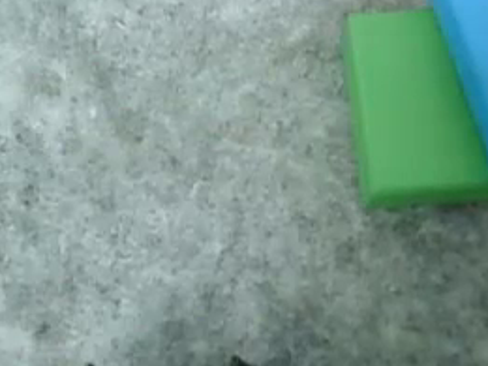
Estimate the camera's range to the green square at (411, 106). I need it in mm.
142 millimetres
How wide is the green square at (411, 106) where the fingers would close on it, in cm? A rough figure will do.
2 centimetres
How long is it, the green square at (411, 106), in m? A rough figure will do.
0.03 metres
